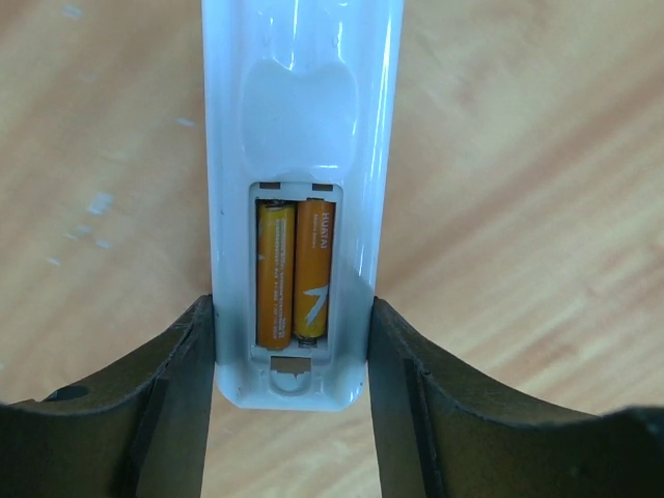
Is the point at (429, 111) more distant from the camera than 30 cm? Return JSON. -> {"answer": false}
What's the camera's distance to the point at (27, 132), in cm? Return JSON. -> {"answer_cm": 12.5}
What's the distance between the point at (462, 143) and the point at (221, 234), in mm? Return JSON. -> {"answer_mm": 78}
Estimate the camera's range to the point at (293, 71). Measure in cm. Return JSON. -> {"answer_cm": 10.5}
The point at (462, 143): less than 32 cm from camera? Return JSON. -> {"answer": true}
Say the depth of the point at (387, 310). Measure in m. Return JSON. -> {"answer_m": 0.127}
